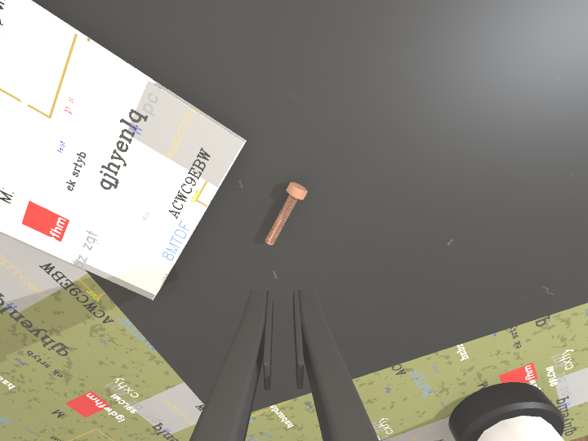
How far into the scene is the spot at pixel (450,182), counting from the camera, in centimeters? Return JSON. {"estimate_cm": 16.7}
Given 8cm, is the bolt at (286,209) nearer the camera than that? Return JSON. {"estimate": false}
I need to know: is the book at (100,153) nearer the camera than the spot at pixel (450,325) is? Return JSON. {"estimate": true}
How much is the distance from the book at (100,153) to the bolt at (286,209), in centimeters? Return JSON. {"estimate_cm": 10.2}
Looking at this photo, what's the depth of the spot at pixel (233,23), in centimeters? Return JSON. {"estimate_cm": 13.2}
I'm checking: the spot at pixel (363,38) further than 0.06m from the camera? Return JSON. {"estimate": true}
